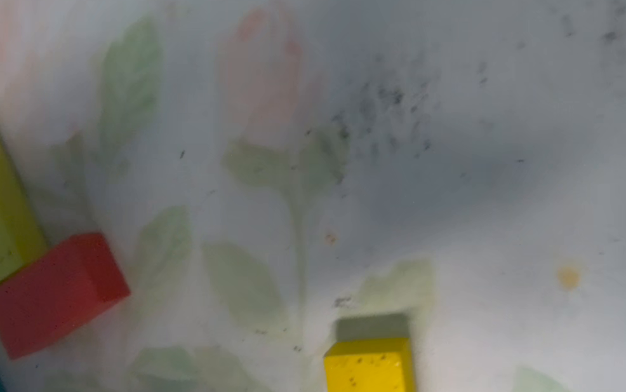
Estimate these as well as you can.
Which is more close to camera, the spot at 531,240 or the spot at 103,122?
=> spot at 531,240
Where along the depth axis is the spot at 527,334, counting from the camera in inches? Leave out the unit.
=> 5.3
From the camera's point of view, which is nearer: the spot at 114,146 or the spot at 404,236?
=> spot at 404,236
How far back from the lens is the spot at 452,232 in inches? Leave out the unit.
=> 5.7
